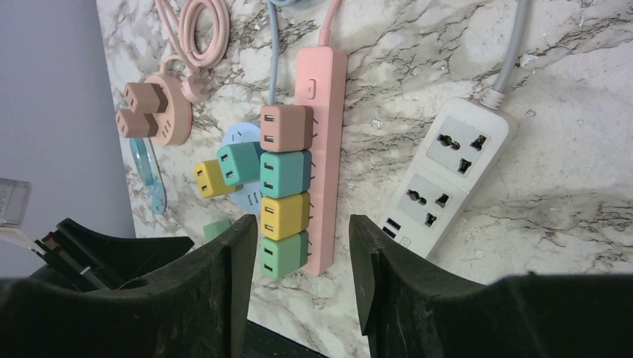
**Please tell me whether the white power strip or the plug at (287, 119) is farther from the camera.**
plug

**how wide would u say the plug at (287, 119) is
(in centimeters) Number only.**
4.9

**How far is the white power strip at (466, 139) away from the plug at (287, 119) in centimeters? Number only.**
14.5

